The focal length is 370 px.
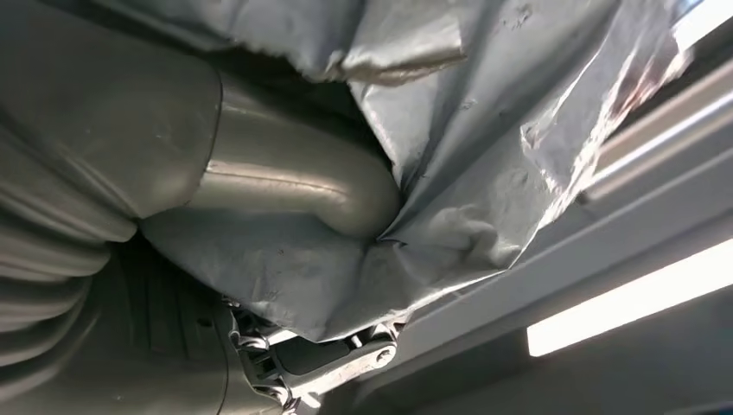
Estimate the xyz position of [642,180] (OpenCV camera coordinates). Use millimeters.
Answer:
(1846, -215, 2466)

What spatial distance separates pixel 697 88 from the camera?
2.202m

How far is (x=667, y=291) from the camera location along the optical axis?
5.198ft

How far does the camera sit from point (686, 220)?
7.650 feet

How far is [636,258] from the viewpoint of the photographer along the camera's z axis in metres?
2.533

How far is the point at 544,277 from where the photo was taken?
285.0cm

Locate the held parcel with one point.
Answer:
[483,130]

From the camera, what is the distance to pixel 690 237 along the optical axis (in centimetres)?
235.1

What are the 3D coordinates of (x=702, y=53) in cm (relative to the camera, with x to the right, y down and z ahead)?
(194.4, -92.2, 214.0)

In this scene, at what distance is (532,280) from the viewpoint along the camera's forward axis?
2895 mm

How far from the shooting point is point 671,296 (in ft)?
5.142
